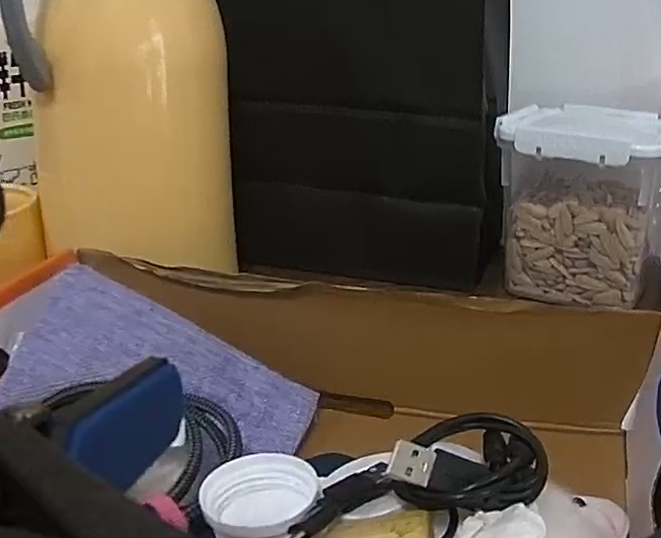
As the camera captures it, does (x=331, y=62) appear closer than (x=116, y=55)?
No

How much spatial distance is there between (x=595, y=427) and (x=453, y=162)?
0.227 metres

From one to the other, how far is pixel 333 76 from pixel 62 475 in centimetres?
48.0

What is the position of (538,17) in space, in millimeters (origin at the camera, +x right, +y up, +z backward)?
(168, 205, -559)

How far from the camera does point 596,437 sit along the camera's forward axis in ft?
1.138

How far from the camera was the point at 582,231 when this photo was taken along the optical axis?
47.1 centimetres

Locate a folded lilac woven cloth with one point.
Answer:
[146, 349]

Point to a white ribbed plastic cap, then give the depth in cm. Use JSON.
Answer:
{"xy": [257, 498], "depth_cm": 23.9}

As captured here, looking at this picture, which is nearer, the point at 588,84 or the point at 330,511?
the point at 330,511

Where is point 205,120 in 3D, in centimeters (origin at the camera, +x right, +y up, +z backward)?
(-8.3, 9.6, -47.3)

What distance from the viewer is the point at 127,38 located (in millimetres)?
426

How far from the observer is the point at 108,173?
45.1cm

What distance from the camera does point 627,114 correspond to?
0.514 meters

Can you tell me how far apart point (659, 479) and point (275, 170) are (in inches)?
15.15

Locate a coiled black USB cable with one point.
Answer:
[452, 468]

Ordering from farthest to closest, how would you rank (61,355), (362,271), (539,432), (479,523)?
(362,271) > (539,432) > (61,355) > (479,523)

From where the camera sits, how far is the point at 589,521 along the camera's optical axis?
228 mm

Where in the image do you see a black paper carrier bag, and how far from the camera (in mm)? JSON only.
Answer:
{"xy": [363, 63], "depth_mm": 514}

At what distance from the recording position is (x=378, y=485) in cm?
22.7

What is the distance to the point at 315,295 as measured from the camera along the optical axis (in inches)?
14.68

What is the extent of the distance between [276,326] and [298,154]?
0.206 meters
